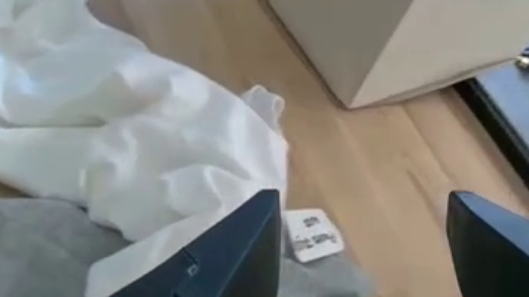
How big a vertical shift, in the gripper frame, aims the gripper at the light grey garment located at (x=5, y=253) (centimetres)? 7.9 cm down in the wrist view.
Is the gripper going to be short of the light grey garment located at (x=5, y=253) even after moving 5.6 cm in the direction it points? Yes.
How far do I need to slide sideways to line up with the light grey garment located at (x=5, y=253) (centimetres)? Around 16.4 cm left.
